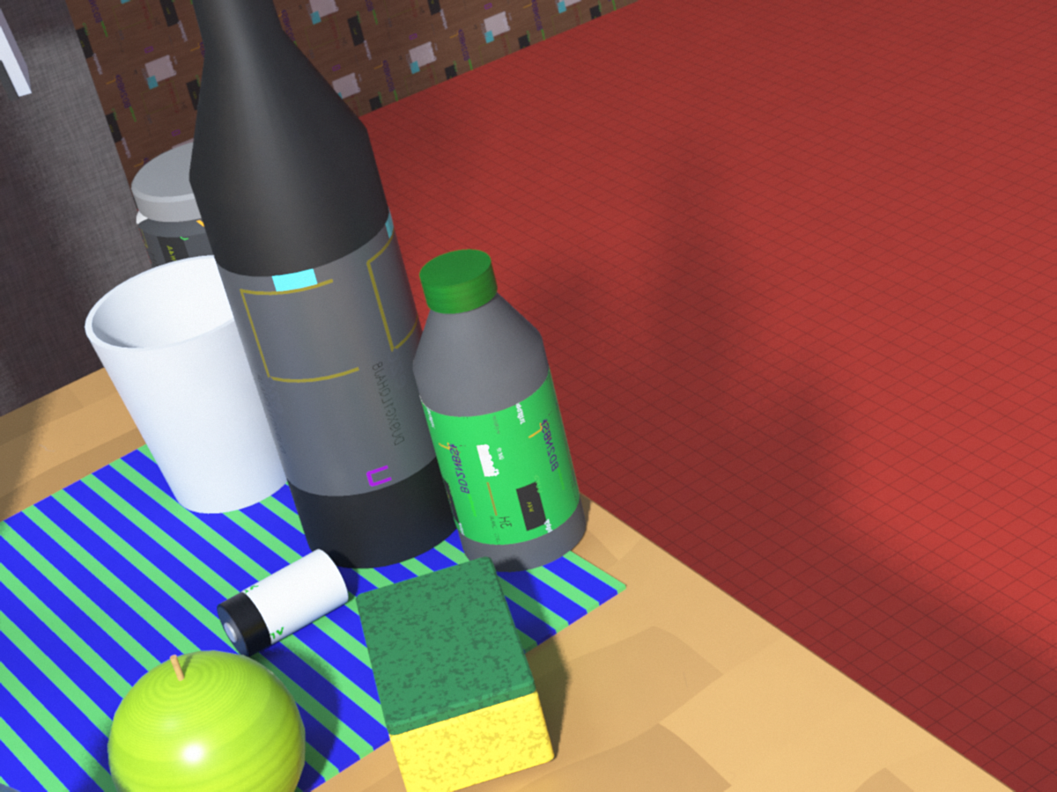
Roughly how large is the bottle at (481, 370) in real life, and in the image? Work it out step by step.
Physical size ≈ 14.2 cm
Endpoints: (452, 252), (531, 569)
Size in pixels = √((531 - 452)² + (569 - 252)²) = 327 px
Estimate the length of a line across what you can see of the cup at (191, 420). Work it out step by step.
Physical size ≈ 12.0 cm
Endpoints: (142, 272), (222, 511)
Size in pixels = √((222 - 142)² + (511 - 272)²) = 252 px
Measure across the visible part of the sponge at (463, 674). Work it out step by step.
Physical size ≈ 5.6 cm
Endpoints: (380, 700), (525, 656)
Size in pixels = √((525 - 380)² + (700 - 656)²) = 152 px
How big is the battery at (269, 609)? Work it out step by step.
Physical size ≈ 5.4 cm
Endpoints: (226, 634), (338, 571)
Size in pixels = √((338 - 226)² + (634 - 571)²) = 129 px
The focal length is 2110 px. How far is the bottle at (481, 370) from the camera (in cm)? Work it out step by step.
Distance from the camera = focal length × physical size / size in pixels = 2110 × 14.2 / 327 = 91.6 cm
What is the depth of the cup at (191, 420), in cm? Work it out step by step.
Distance from the camera = focal length × physical size / size in pixels = 2110 × 12.0 / 252 = 100.5 cm
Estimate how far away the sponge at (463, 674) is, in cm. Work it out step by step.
Distance from the camera = focal length × physical size / size in pixels = 2110 × 5.6 / 152 = 77.7 cm
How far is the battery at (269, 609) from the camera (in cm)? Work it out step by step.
Distance from the camera = focal length × physical size / size in pixels = 2110 × 5.4 / 129 = 88.3 cm
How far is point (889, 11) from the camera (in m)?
3.632
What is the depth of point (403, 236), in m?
3.285
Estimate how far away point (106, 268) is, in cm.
142.0
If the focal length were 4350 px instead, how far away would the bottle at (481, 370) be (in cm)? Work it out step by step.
Distance from the camera = focal length × physical size / size in pixels = 4350 × 14.2 / 327 = 188.9 cm
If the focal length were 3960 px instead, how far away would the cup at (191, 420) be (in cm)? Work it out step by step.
Distance from the camera = focal length × physical size / size in pixels = 3960 × 12.0 / 252 = 188.6 cm
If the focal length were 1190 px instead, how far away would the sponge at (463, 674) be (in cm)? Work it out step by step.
Distance from the camera = focal length × physical size / size in pixels = 1190 × 5.6 / 152 = 43.8 cm
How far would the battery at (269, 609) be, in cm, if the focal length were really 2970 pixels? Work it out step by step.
Distance from the camera = focal length × physical size / size in pixels = 2970 × 5.4 / 129 = 124.3 cm
